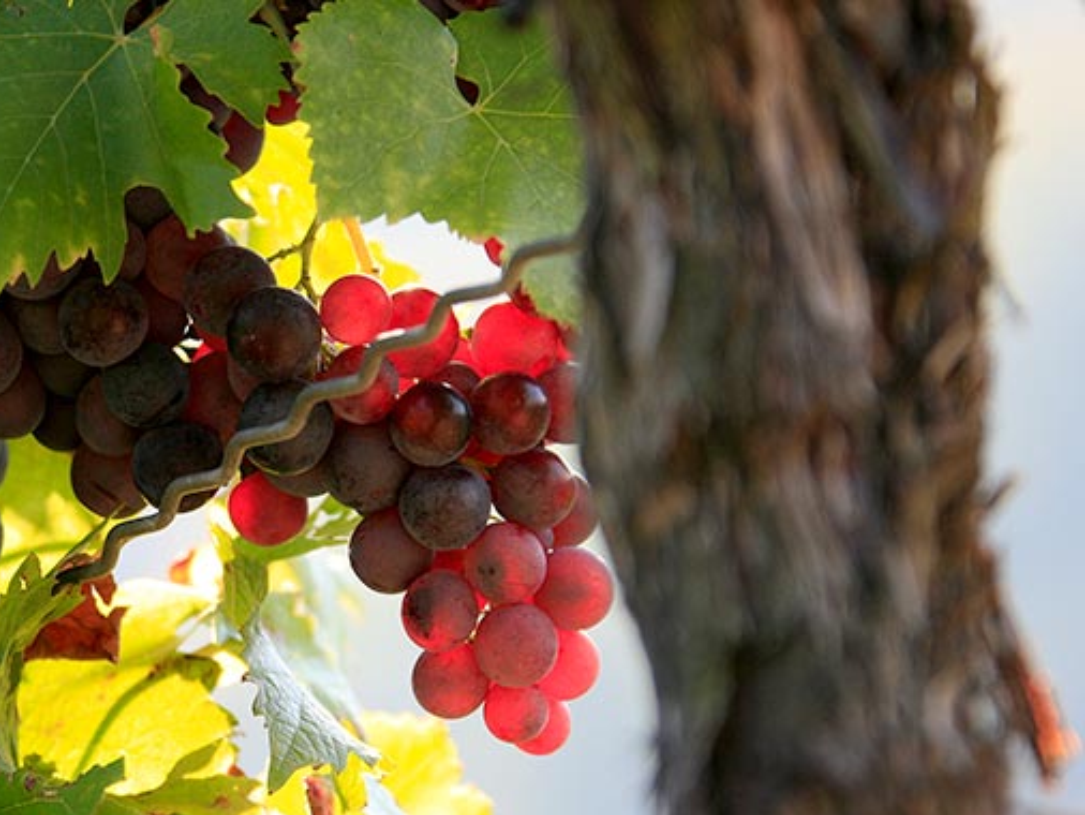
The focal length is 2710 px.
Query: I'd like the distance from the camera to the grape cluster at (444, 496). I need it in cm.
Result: Around 55.6 cm
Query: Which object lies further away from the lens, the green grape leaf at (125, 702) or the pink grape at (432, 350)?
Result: The green grape leaf
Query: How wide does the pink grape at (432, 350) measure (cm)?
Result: Around 1.8 cm
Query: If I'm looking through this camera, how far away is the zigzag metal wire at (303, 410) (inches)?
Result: Around 20.0 in
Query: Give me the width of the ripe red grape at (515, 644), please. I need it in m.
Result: Around 0.017 m
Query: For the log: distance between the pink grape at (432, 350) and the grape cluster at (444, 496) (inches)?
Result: Around 1.2 in
